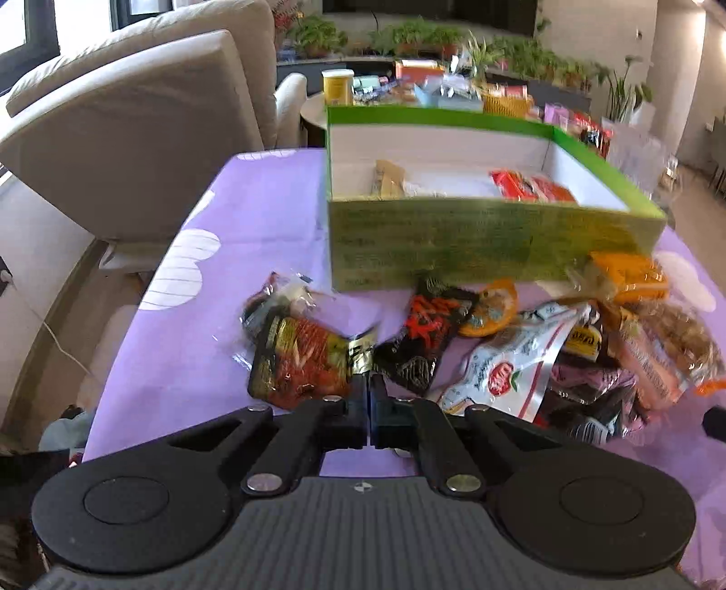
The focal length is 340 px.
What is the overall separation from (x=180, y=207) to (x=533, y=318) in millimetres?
727

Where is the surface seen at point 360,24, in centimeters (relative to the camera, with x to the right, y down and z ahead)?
(-0.7, -193.6, 174.5)

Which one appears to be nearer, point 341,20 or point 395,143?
point 395,143

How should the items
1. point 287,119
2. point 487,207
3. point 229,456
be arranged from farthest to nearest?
point 287,119, point 487,207, point 229,456

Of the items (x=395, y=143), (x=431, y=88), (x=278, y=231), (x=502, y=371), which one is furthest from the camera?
(x=431, y=88)

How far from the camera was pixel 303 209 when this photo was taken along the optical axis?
286mm

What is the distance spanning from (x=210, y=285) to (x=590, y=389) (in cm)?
23.7

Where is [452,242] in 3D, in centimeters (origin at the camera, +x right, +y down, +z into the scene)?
(5.3, -3.8, 19.5)

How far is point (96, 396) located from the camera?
666 millimetres

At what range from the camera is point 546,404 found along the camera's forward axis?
0.139 meters

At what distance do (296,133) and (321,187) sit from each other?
560 millimetres

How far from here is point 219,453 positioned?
0.067 m

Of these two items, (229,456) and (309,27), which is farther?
(309,27)

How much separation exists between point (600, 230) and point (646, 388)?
114mm

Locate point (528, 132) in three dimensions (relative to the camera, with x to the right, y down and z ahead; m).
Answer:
(0.197, -0.206, 0.331)

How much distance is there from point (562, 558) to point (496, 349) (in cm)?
12.7

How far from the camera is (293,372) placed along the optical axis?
0.531ft

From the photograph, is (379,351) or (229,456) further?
(379,351)

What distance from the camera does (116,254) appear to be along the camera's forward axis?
75.9cm

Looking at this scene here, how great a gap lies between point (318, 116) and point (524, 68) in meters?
2.092

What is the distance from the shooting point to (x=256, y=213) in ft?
0.919

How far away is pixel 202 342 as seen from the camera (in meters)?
0.187

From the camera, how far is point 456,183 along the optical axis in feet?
1.067
